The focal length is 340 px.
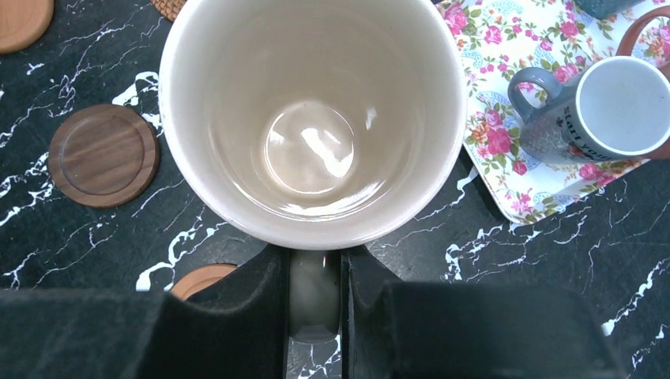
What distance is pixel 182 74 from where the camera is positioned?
0.329 feet

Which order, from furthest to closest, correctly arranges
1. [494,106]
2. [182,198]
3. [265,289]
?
[494,106], [182,198], [265,289]

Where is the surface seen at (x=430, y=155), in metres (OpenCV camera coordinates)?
(0.030, -0.012, 0.109)

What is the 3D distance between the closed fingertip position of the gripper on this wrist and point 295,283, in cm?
3.7

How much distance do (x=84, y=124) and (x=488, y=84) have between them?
36.1 centimetres

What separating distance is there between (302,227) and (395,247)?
0.671 ft

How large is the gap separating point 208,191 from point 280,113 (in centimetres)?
6.2

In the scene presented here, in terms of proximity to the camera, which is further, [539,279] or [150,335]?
[539,279]

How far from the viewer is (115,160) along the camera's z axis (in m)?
0.288

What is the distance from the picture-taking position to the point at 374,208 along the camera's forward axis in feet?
0.378

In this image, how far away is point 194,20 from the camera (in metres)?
0.098

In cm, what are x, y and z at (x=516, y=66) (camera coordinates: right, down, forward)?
(17.0, -11.9, 32.0)

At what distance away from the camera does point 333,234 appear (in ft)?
0.333

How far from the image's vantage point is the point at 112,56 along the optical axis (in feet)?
0.996

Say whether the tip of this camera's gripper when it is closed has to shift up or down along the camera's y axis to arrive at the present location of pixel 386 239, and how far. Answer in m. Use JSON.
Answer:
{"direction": "down", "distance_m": 0.023}

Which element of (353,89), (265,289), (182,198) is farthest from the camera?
(182,198)

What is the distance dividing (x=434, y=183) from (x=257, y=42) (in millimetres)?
78

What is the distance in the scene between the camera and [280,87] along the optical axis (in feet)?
0.458

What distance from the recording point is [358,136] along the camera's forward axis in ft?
0.484

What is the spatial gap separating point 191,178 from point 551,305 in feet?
0.293

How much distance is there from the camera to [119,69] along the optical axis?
0.303 m

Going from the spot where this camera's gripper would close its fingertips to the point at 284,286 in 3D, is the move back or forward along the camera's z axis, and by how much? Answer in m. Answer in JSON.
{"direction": "back", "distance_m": 0.040}

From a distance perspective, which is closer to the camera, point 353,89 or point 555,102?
point 353,89

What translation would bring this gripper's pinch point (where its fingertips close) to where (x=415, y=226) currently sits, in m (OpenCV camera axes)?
(0.078, 0.012, 0.153)

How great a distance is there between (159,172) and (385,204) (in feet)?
0.816

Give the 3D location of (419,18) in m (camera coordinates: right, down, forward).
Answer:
(0.026, -0.054, 0.105)

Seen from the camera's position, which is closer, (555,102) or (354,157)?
(354,157)
